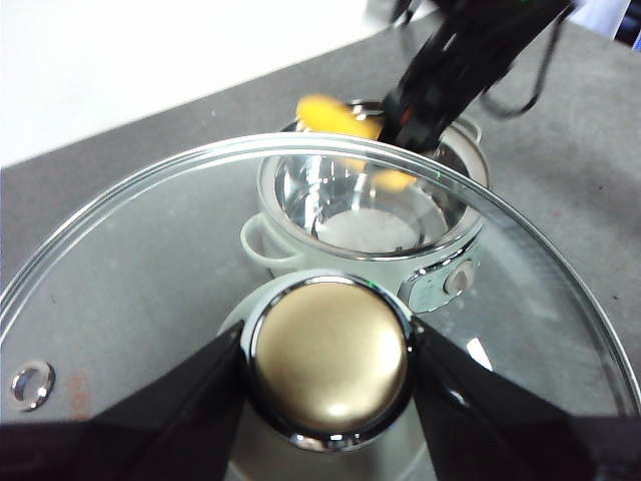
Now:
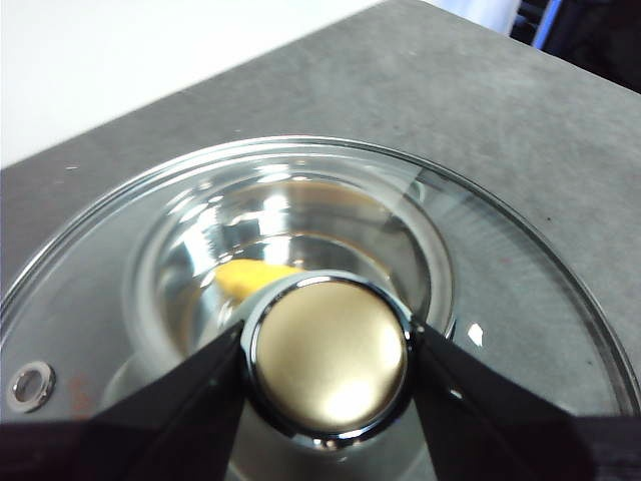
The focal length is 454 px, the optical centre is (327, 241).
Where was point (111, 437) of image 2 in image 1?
on the gripper
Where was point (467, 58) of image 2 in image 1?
[553, 50]
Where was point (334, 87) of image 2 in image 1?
hidden
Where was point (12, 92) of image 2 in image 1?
[179, 51]
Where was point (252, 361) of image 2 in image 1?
moved
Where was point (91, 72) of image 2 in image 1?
[235, 42]
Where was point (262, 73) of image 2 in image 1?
[366, 53]
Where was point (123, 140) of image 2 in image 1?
[251, 97]
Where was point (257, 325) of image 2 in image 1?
moved
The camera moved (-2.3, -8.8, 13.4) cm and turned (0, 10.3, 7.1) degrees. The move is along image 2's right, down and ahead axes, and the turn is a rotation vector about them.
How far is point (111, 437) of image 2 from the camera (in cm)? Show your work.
In image 1: it moves with the camera, so can't triangulate
Depth ≈ 6.1 cm
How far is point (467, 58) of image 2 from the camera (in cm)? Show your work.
In image 1: (553, 50)
Lens distortion: small
Corrected for the turn = (553, 50) rotated by (0, -10.3, -7.1) degrees = (436, 42)
Parallax in x = 436 - 467 = -31 px
Pixels from centre = 436 - 327 = 109 px
Depth = (focal length * move right - pixels from centre * move ahead) / parallax = (454 * (-2.3) - 109 * 13.4) / (-31) = (-1044.2 - 1460.6) / (-31) = -2504.8 / (-31) = 80.8 cm
